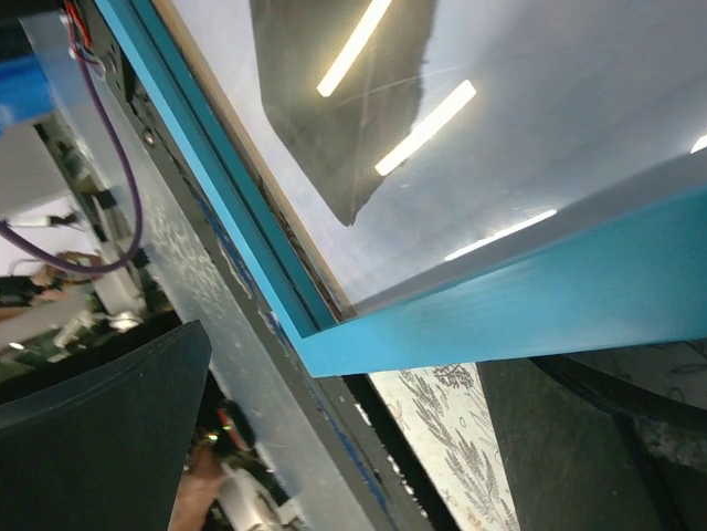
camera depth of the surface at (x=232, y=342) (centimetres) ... 49.4
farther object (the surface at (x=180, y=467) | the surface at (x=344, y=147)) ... surface at (x=344, y=147)
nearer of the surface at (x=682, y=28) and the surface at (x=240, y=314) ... surface at (x=682, y=28)
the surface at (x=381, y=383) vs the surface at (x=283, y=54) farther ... surface at (x=381, y=383)
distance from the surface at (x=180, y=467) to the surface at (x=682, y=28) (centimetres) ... 13.9
